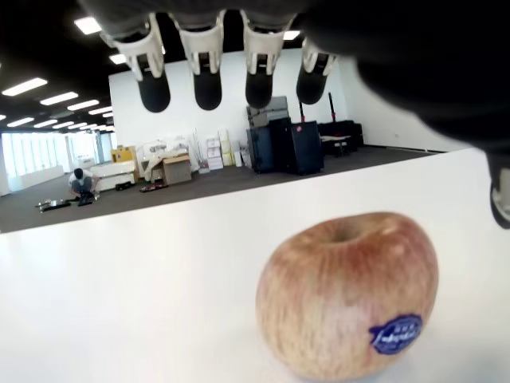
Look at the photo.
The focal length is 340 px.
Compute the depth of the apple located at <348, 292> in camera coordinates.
10.4 cm
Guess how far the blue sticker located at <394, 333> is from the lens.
10.0 cm
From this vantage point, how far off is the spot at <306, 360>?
11.0 cm
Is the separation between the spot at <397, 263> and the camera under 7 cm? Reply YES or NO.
NO
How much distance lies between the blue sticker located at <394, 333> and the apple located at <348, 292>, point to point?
2.4 cm
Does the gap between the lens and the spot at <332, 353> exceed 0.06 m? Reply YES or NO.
YES
